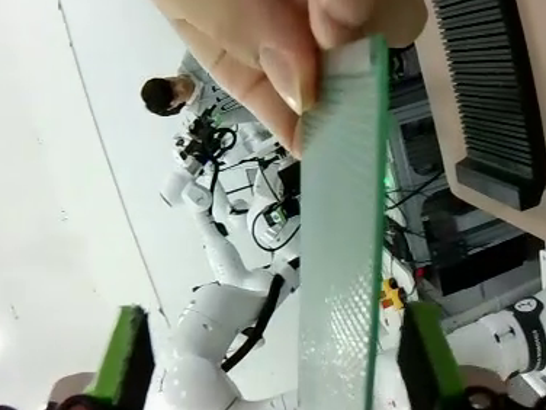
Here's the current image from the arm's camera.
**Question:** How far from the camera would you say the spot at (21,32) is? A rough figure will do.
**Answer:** 15 feet

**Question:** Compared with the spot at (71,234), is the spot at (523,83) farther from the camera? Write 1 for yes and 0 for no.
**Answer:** 0

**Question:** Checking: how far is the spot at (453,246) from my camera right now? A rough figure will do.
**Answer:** 7 feet

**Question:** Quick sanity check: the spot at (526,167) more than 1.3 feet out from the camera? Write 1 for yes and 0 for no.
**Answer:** 1

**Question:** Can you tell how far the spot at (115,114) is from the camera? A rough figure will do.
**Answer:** 16 feet

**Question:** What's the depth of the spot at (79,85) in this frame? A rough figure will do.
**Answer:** 16 feet

